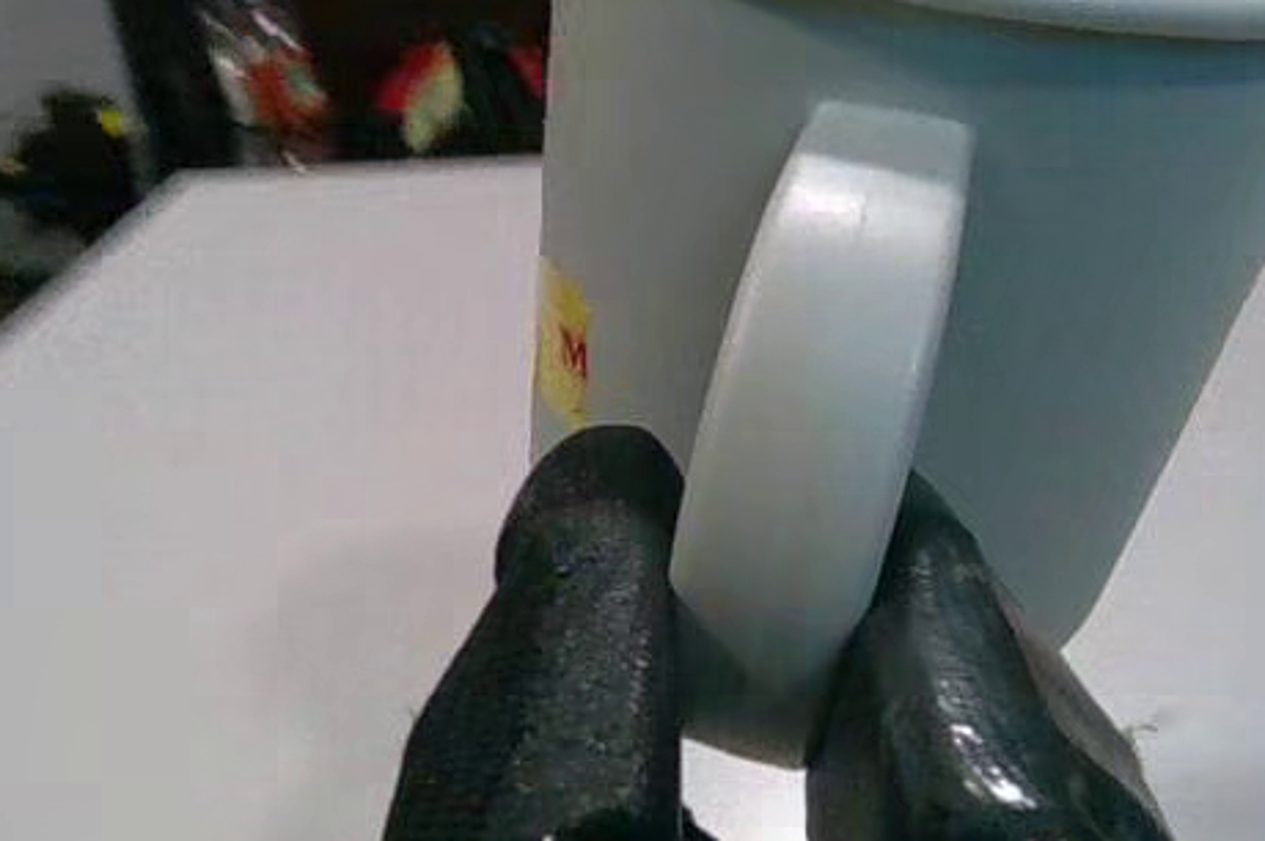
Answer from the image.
<question>Judging by the image, how wide do you think the mug handle located at 823,375 is?</question>
<answer>0.013 m</answer>
<question>How long is the mug handle located at 823,375 from one end to the other?
A. 0.032 m B. 0.067 m C. 0.047 m</question>
<answer>C. 0.047 m</answer>
